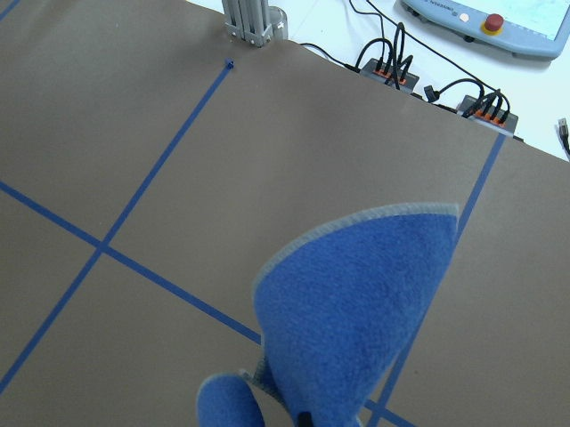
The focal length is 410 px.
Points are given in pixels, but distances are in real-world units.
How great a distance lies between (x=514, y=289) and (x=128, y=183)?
0.516m

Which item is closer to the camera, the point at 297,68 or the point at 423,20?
the point at 297,68

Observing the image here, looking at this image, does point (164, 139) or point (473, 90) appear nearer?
point (164, 139)

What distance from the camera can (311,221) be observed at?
53.9 cm

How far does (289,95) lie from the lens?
0.608 m

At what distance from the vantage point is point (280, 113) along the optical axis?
598 millimetres

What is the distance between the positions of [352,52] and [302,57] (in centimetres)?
15.6

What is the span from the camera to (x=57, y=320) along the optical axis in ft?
1.662

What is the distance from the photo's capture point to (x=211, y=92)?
2.019 ft

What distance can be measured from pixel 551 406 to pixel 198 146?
53.7 cm

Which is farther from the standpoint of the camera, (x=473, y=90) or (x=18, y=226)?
(x=473, y=90)

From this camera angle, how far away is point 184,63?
25.00 inches

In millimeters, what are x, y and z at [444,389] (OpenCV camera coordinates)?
(179, 200, 463)

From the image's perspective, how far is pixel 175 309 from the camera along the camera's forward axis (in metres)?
0.506

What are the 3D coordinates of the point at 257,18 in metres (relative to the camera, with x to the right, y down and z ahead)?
(-0.040, -0.276, 0.585)

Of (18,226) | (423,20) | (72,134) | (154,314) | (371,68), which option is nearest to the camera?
(154,314)

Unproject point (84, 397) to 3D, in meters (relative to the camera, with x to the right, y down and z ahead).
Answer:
(-0.233, 0.214, 0.474)

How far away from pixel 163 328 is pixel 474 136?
484 millimetres

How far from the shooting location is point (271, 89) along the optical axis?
0.613m

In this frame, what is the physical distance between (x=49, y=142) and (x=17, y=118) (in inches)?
2.81

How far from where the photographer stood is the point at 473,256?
1.688ft

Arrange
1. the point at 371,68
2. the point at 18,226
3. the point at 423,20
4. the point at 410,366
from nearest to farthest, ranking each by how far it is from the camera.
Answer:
1. the point at 410,366
2. the point at 18,226
3. the point at 371,68
4. the point at 423,20

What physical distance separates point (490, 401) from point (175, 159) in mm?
493
